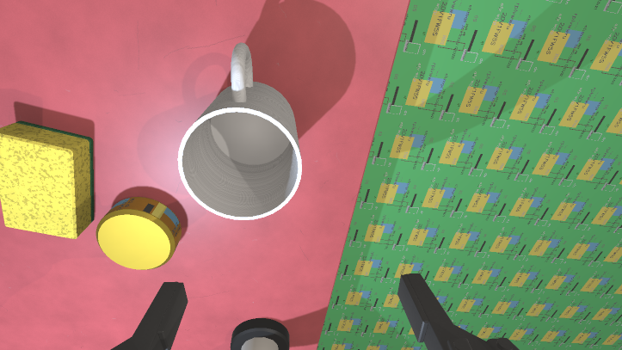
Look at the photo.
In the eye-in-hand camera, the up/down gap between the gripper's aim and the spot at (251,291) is 8.8 inches down.
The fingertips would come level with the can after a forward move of 7.0 inches.
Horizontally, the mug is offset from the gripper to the left.
